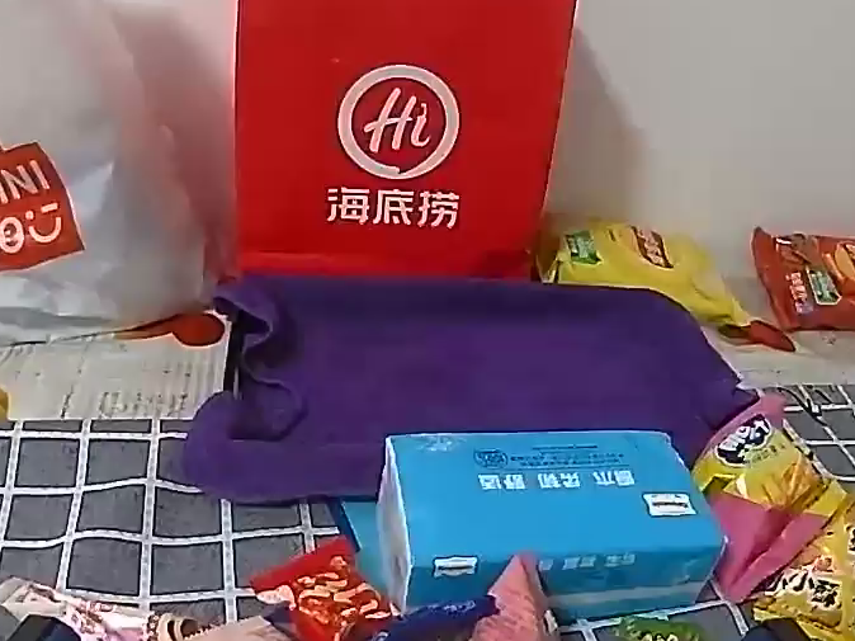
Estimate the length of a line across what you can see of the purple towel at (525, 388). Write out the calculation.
Actual size ≈ 33.2 cm
Edge pixels: (232, 388), (744, 388)
Size in pixels = 744 − 232 = 512 px
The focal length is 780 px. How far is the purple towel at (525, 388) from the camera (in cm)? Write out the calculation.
Depth = focal length × actual size / size in pixels = 780 × 33.2 / 512 = 50.6 cm
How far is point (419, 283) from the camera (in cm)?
57.6
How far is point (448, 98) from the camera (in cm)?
50.7
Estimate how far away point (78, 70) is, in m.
0.418
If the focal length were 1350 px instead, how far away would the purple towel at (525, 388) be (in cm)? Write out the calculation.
Depth = focal length × actual size / size in pixels = 1350 × 33.2 / 512 = 87.5 cm
